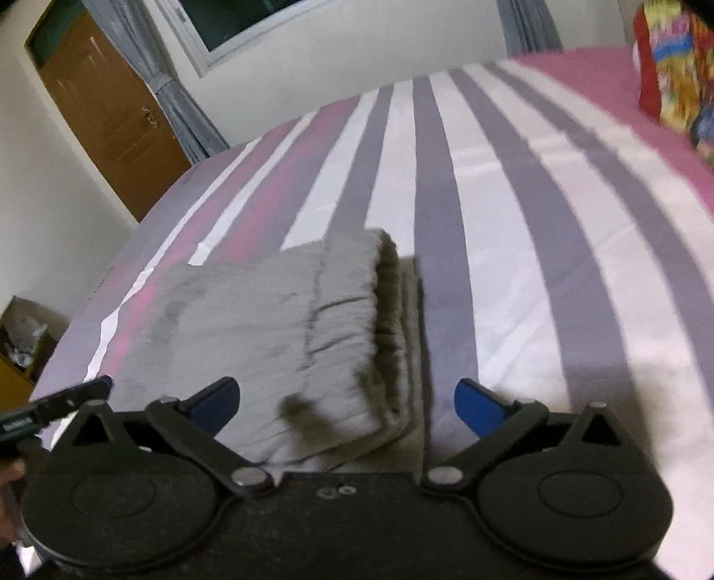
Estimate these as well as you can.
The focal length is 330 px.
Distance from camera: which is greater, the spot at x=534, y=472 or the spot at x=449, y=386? spot at x=449, y=386
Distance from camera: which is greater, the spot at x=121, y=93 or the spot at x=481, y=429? spot at x=121, y=93
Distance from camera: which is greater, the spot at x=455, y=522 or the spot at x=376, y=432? spot at x=376, y=432
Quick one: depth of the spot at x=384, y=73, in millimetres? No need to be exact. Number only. 1371
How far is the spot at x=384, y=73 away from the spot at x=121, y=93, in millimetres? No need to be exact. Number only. 1634
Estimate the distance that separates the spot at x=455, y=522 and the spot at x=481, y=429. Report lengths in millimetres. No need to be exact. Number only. 71
